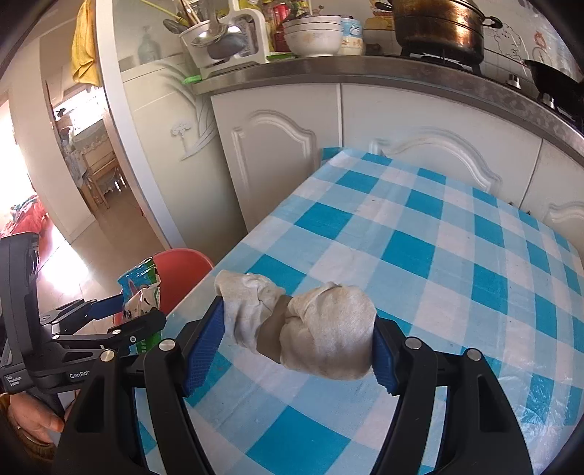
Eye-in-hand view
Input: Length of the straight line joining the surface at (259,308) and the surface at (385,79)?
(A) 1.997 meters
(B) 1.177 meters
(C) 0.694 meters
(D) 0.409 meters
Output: D
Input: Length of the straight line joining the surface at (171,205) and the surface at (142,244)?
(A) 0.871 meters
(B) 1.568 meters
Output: A
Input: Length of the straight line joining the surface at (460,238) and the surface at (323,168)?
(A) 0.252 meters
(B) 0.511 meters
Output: A
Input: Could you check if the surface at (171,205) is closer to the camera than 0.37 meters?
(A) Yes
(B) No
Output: B
